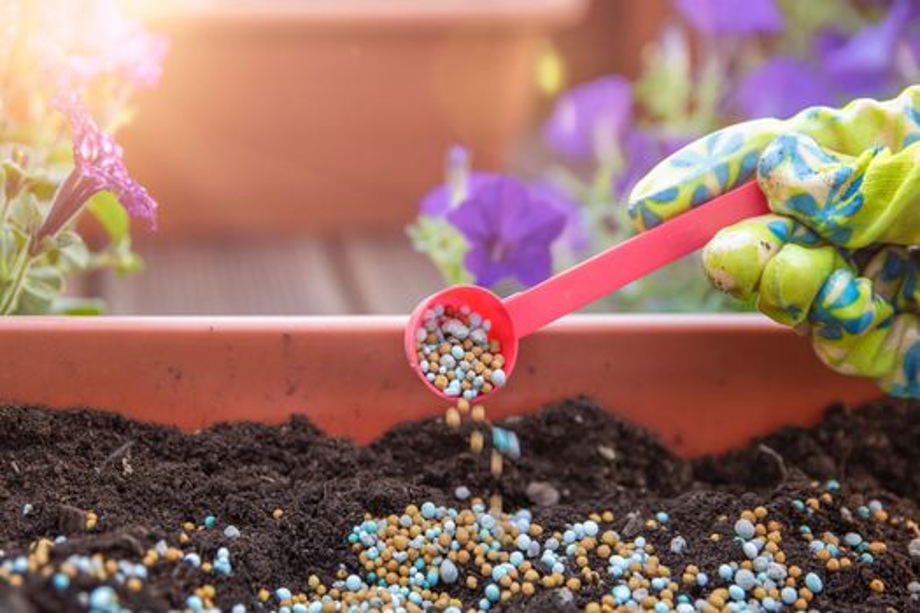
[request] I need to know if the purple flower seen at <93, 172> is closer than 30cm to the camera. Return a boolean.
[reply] False
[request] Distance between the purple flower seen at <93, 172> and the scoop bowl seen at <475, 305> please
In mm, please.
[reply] Estimated: 125mm.
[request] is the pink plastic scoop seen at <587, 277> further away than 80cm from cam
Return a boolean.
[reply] False
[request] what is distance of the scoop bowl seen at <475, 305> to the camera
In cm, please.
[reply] It's 60.9cm away.
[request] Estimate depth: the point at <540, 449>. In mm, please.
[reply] I'd say 651mm.
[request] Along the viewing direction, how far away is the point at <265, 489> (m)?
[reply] I'd estimate 0.608m.
